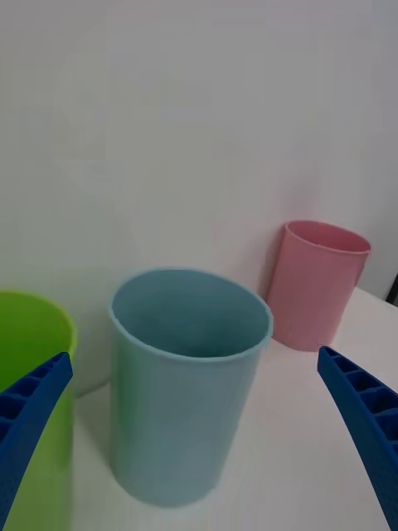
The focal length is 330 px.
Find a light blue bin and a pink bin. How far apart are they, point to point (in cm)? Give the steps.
Light blue bin: at (182, 397), depth ≈ 28.0 cm
Pink bin: at (320, 282), depth ≈ 58.4 cm
Offset in the image plane ≈ 24.8 cm
Depth offset = 58.4 − 28.0 = 30.4 cm
Straight-line distance = √(offset in the image plane² + depth offset²) = √(24.8² + 30.4²) = 39.2 cm
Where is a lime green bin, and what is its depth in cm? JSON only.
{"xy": [34, 348], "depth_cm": 32.6}
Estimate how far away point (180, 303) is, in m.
0.416
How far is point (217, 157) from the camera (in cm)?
46.8
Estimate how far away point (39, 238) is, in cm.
35.2
